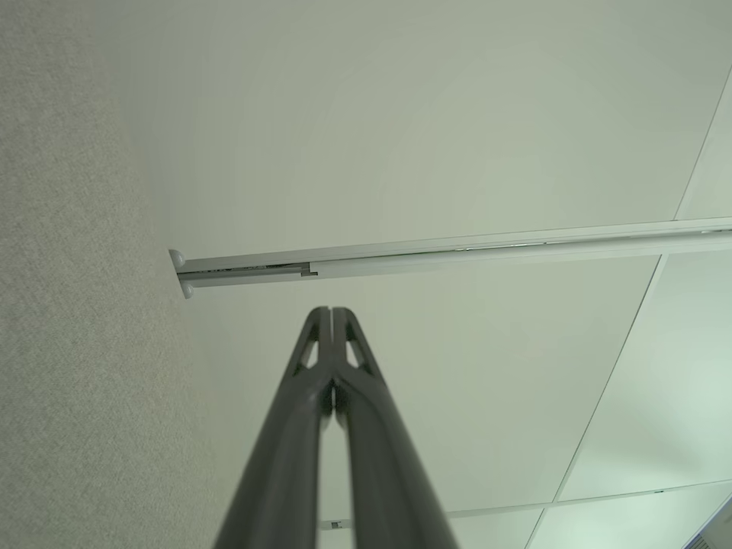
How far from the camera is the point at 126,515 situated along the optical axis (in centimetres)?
23.7

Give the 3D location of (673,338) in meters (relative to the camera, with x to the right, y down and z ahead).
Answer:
(0.688, 0.143, 0.874)

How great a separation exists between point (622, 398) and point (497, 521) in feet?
1.874

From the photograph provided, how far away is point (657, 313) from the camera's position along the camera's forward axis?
835 mm

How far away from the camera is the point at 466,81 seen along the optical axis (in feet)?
1.945

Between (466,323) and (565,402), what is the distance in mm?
369

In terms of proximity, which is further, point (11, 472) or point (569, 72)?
point (569, 72)

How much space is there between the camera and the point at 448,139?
639mm

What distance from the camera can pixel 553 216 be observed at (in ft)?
2.377

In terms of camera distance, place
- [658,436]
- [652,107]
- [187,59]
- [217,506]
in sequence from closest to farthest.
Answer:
[217,506]
[187,59]
[652,107]
[658,436]

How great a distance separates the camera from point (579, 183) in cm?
68.9

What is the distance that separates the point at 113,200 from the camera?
264mm

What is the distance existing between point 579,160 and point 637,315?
393 millimetres

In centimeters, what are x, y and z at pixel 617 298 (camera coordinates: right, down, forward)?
(52.2, 5.0, 81.4)

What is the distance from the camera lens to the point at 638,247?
67.3 centimetres

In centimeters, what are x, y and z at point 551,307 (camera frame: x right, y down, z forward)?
(38.4, 6.9, 80.9)

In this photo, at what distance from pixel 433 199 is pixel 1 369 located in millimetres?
635

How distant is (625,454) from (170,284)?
4.052ft

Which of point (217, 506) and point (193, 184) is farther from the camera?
point (193, 184)

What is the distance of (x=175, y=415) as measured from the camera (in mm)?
330

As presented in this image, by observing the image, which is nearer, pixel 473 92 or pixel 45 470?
pixel 45 470

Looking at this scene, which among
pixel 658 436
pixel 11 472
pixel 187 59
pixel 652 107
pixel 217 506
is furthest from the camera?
pixel 658 436

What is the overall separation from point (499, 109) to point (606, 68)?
17.0 centimetres
